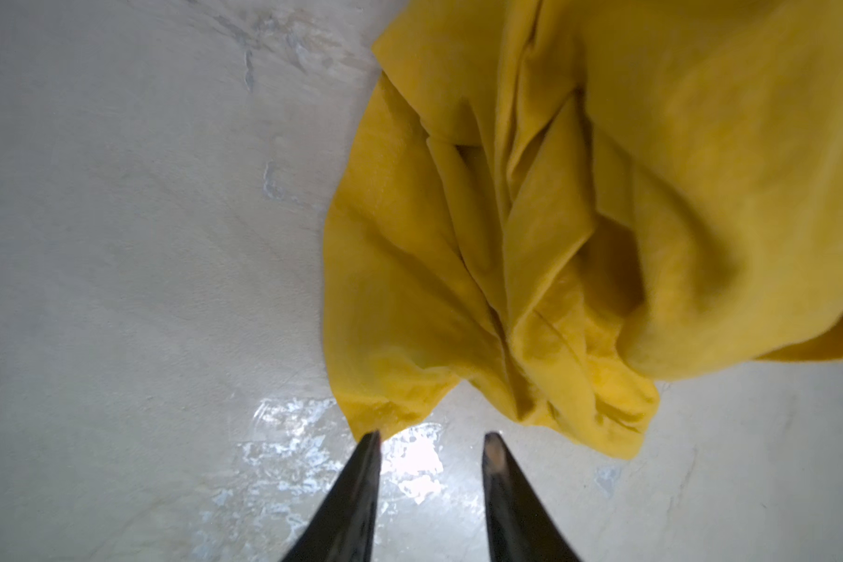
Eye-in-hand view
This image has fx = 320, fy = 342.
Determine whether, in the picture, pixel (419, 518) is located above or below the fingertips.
Below.
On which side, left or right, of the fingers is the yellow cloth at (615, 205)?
Right.
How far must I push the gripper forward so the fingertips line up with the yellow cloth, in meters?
0.005 meters.
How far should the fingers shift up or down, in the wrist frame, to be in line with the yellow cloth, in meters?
Up: 0.069 meters.
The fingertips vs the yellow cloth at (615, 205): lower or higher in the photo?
Lower.
